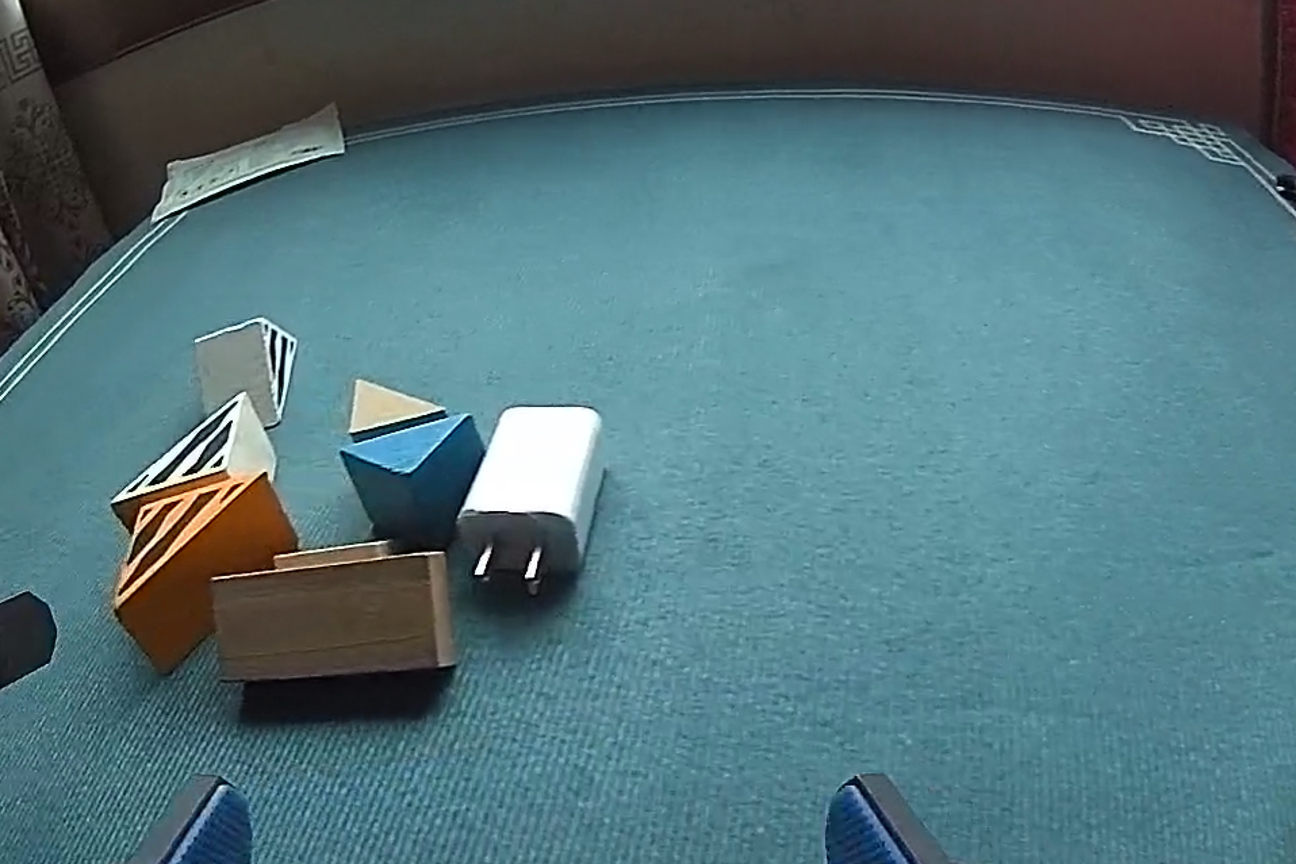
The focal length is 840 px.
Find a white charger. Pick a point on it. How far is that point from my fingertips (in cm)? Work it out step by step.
Where the fingertips would meet: pixel (549, 782), depth: about 12.9 cm
White charger: pixel (540, 484), depth: about 20.7 cm
Ahead = object depth - fingertip depth = 20.7 - 12.9 = 7.8 cm
Right of the fingertips: about -0.2 cm
Down from the fingertips: about -5.3 cm
Straight-line distance = sqrt(ahead^2 + right^2 + down^2) = sqrt(7.8^2 + (-0.2)^2 + (-5.3)^2) = 9.4 cm
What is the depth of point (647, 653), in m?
0.192
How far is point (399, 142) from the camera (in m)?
0.506
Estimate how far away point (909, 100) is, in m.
0.422
